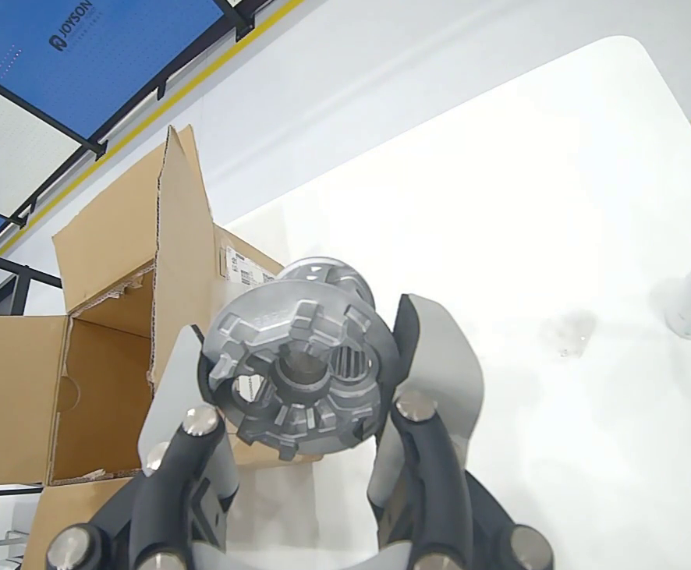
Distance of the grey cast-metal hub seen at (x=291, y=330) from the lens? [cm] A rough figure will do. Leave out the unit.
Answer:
10
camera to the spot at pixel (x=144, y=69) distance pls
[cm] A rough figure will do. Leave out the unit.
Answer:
230
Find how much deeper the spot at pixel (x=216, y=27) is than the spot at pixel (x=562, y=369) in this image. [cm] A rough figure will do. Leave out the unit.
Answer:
184
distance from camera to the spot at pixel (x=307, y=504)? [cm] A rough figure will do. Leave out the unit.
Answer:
40
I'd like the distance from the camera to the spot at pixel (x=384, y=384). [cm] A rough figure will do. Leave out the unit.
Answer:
10
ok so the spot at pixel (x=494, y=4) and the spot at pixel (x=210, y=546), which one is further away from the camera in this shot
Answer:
spot at pixel (x=494, y=4)
